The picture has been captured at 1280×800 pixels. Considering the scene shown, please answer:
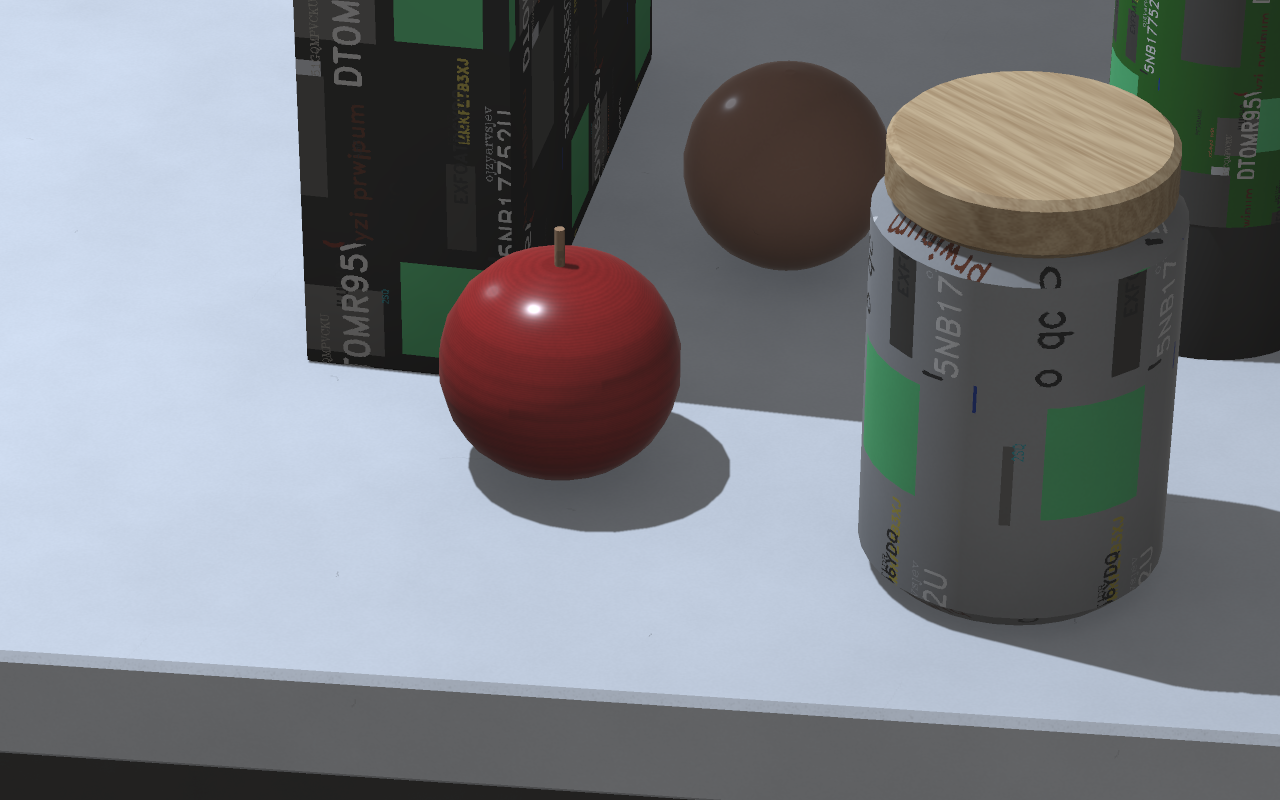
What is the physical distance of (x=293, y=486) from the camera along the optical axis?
3.485 ft

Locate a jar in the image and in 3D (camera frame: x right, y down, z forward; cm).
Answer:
(1022, 346), at (8.7, -1.2, 96.4)

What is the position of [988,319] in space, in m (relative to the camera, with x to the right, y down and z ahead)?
(0.079, -0.018, 0.963)

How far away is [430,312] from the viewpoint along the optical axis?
3.606 ft

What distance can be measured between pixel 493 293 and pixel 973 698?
159 millimetres

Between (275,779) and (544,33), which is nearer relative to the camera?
(544,33)

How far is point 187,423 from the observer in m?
1.088

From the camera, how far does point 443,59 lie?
41.73 inches

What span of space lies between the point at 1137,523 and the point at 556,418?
0.471ft

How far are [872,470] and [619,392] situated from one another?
2.67 inches

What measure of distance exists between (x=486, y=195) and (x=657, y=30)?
0.219 meters

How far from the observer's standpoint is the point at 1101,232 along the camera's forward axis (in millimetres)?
955

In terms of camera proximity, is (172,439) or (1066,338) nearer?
(1066,338)

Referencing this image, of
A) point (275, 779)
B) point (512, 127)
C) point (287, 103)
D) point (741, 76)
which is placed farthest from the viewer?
point (275, 779)

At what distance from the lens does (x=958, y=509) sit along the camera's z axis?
3.253 feet

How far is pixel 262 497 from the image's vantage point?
1058 mm

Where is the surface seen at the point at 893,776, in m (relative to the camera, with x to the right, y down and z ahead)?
(0.059, 0.088, 0.989)

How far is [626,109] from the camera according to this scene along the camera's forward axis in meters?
1.232
